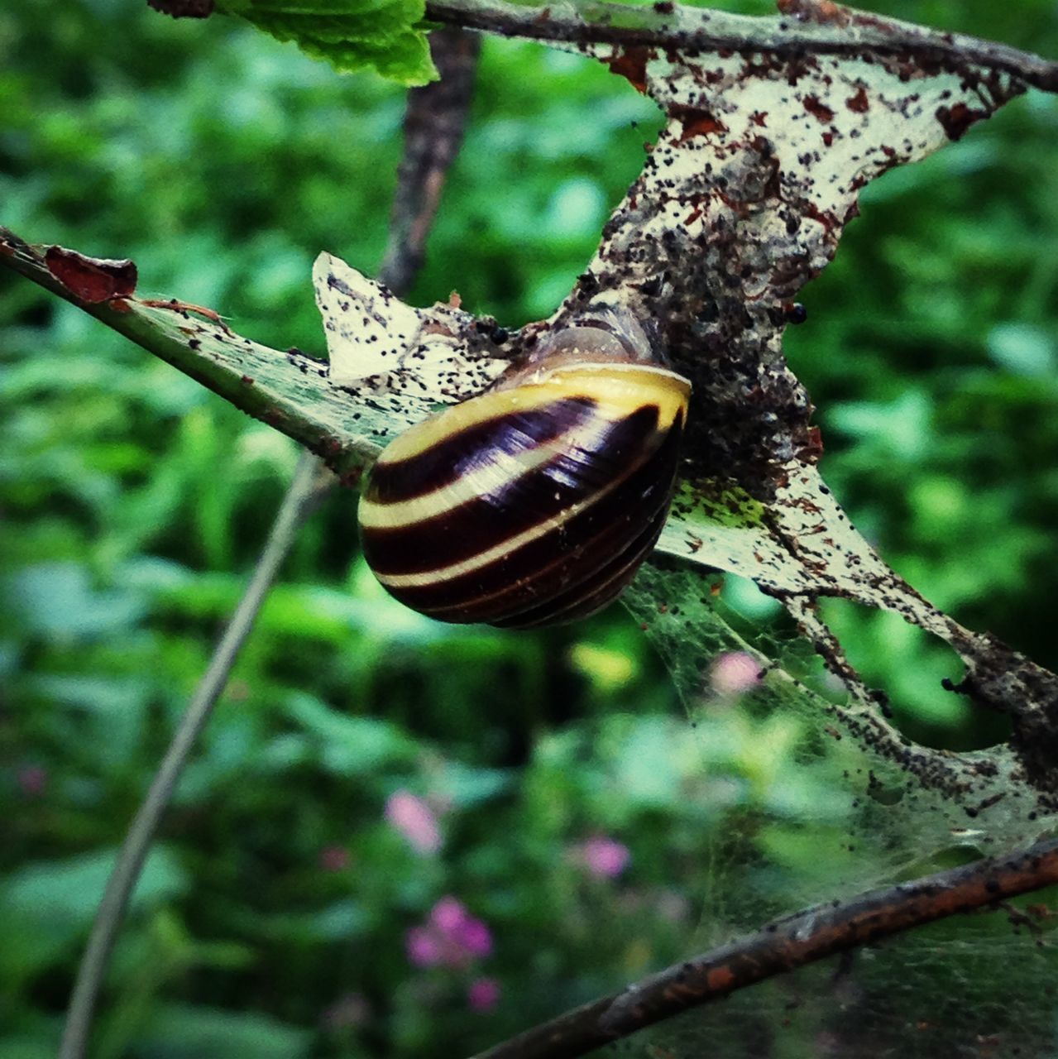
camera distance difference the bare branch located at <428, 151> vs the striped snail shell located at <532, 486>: 2.7 cm
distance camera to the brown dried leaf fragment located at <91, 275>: 8.4 cm
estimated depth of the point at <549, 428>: 9.6 cm
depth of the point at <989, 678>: 10.0 cm
